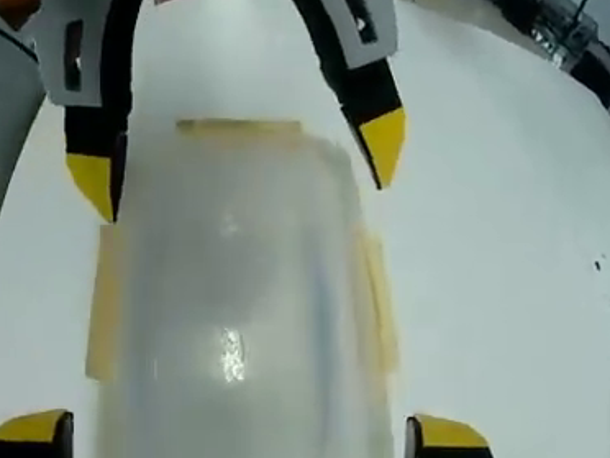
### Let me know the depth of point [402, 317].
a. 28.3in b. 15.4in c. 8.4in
c

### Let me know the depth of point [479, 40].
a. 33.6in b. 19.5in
b

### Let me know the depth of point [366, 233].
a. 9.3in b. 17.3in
a

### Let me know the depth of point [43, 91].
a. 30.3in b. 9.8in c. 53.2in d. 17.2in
b

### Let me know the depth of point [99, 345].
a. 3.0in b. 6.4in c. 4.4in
b

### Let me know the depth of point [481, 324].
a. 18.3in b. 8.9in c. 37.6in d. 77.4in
b

